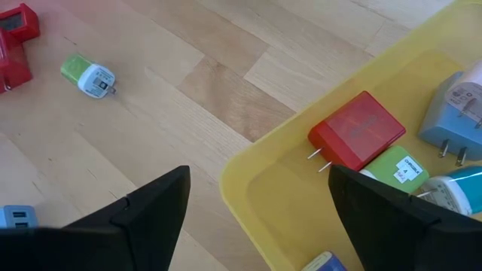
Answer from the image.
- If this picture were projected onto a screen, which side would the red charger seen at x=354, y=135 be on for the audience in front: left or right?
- Right
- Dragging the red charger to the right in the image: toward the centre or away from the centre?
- Away from the centre
